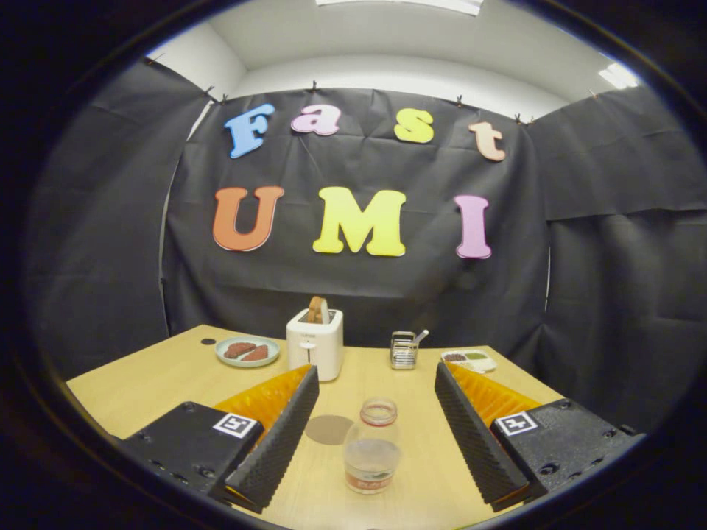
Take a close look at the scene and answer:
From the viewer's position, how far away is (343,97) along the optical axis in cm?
95.5

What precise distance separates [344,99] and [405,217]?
0.817 m

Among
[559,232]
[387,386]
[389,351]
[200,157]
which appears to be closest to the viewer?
[387,386]

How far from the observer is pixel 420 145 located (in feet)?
3.070

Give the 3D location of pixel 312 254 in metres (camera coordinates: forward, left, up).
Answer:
(0.882, 0.151, 0.046)

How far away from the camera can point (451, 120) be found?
95.1 centimetres

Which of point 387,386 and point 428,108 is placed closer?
point 387,386

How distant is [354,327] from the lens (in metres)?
0.858

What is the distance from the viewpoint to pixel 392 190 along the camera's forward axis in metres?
0.916

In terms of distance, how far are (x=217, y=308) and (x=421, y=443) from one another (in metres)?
0.903

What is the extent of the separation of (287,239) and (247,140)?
639 mm

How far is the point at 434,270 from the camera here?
2.860 ft

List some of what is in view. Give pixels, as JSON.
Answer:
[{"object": "wooden table", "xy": [140, 387]}]

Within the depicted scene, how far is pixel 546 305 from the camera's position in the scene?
0.866m

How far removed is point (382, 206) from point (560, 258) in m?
0.867

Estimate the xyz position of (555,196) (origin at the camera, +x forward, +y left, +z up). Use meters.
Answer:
(0.813, -0.962, 0.402)

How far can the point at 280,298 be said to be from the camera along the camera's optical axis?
867 millimetres

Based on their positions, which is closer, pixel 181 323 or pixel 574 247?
pixel 574 247
